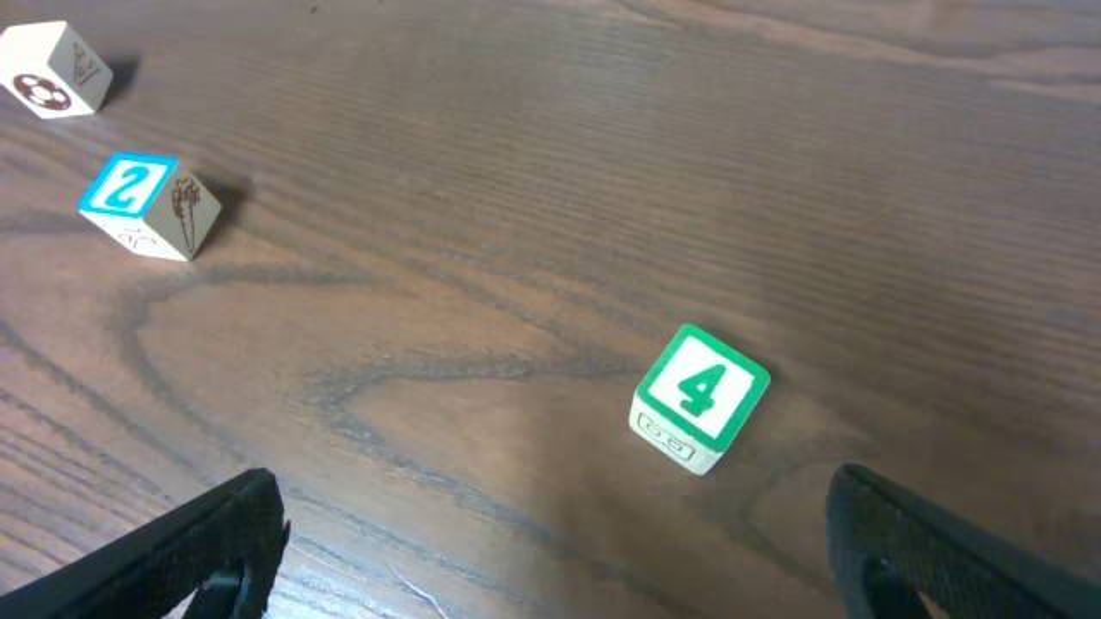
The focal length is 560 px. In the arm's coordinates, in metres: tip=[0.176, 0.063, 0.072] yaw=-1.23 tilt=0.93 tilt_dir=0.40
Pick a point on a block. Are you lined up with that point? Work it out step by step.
Block: pixel (701, 387)
Where the gripper would land if it went straight down: (567, 556)
Offset right in the image ≈ 0.040 m
Offset up in the image ≈ 0.042 m
Image right, in the arm's axes = (cos(yaw), sin(yaw)) = (cos(-1.23), sin(-1.23)) = (0.334, -0.942)
Image up, in the arm's axes = (-sin(yaw), cos(yaw)) = (0.942, 0.334)
Move = offset right × image right + offset up × image up = 0.040 × (0.334, -0.942) + 0.042 × (0.942, 0.334) = (0.053, -0.024) m
Target = tip + move = (0.176, 0.063) + (0.053, -0.024) = (0.229, 0.039) m
Distance to move = √(0.053² + (-0.024)²) = 0.058 m
Lined up (within 0.02 m)? 0.058 ≥ 0.02, so no
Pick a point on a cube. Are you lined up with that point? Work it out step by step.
Cube: pixel (150, 205)
Where the gripper would land if it went straight down: (567, 556)
Offset right in the image ≈ -0.152 m
Offset up in the image ≈ 0.115 m
Image right, in the arm's axes = (cos(yaw), sin(yaw)) = (cos(-1.23), sin(-1.23)) = (0.334, -0.942)
Image up, in the arm's axes = (-sin(yaw), cos(yaw)) = (0.942, 0.334)
Move = offset right × image right + offset up × image up = -0.152 × (0.334, -0.942) + 0.115 × (0.942, 0.334) = (0.058, 0.182) m
Target = tip + move = (0.176, 0.063) + (0.058, 0.182) = (0.234, 0.245) m
Distance to move = √(0.058² + 0.182²) = 0.191 m
Lined up (within 0.02 m)? 0.191 ≥ 0.02, so no
